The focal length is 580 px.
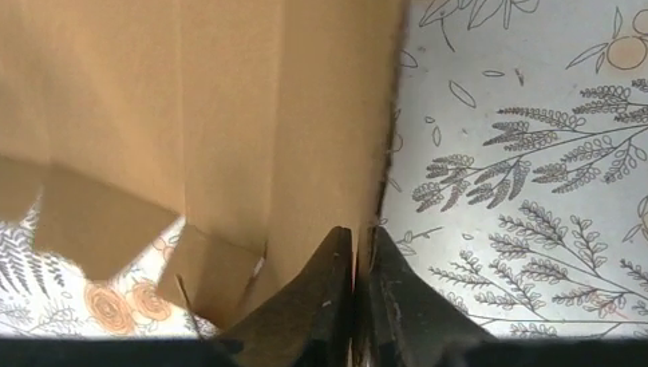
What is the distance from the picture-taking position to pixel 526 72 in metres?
0.192

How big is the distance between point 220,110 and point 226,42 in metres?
0.031

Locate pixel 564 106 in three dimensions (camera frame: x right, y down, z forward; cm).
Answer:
(8.2, -2.6, 19.1)

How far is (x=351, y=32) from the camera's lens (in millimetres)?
208

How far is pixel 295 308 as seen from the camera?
0.091m

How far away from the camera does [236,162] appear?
0.850 ft

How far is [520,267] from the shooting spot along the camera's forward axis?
0.224m

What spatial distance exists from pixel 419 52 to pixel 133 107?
141 millimetres

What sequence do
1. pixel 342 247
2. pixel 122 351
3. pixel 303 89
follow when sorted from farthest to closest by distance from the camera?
pixel 303 89 > pixel 342 247 > pixel 122 351

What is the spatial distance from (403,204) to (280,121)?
6.1 cm

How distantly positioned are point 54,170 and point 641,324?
0.298 m

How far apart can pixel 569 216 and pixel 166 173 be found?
0.603 feet

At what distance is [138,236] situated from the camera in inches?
12.48

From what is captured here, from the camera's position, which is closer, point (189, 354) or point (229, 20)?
point (189, 354)

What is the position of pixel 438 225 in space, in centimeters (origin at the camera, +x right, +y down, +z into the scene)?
(4.7, 1.7, 23.3)

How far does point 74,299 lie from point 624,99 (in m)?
0.339

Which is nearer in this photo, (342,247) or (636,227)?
(342,247)

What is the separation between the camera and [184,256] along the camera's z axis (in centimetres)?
31.0

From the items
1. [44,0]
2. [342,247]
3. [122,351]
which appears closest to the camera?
[122,351]

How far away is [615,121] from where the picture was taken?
185 millimetres

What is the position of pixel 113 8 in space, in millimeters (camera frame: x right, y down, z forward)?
(-91, -76, 254)

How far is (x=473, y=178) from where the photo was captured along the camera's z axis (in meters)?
0.218

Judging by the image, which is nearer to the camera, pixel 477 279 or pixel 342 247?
pixel 342 247
